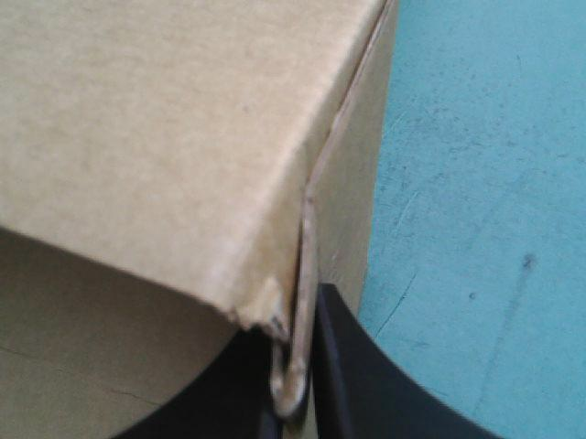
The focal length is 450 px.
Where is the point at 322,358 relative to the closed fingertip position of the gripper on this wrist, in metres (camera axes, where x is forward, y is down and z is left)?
(-0.036, -0.002, -0.004)

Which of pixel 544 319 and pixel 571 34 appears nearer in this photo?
pixel 544 319

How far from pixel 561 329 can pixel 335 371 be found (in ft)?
0.699

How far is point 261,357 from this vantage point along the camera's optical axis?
0.083 m

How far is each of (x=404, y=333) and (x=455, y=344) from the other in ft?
0.087

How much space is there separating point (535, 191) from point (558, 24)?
13.1 cm

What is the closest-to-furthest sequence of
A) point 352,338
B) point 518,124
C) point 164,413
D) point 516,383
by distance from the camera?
point 164,413
point 352,338
point 516,383
point 518,124

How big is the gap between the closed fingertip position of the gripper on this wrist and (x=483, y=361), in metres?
0.160

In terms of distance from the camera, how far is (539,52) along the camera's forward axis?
0.309 meters

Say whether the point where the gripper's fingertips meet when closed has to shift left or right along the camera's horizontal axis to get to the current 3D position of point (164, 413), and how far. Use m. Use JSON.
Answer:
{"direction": "left", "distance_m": 0.020}

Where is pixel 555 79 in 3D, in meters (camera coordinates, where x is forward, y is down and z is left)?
(0.299, -0.078, -0.172)

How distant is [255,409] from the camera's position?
0.217ft

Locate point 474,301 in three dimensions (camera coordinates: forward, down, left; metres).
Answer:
(0.249, 0.056, -0.100)

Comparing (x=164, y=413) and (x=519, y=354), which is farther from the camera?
(x=519, y=354)

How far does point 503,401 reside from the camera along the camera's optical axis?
0.751 feet

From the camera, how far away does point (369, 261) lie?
0.264 m

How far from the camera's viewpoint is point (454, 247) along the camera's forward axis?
26.2cm

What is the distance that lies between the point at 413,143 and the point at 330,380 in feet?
0.775

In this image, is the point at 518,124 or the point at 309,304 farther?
the point at 518,124

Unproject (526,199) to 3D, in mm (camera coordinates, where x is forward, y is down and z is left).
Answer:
(269, 1, -138)

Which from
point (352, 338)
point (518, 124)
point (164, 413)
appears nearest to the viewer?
point (164, 413)

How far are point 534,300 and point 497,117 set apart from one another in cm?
11.7

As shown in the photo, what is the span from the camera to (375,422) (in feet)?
0.205

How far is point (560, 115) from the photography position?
0.945 ft

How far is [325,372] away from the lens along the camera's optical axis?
0.262 feet

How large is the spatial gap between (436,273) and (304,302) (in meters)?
0.185

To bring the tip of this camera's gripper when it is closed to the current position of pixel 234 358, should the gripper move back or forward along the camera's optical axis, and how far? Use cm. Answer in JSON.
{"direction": "back", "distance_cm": 4.0}
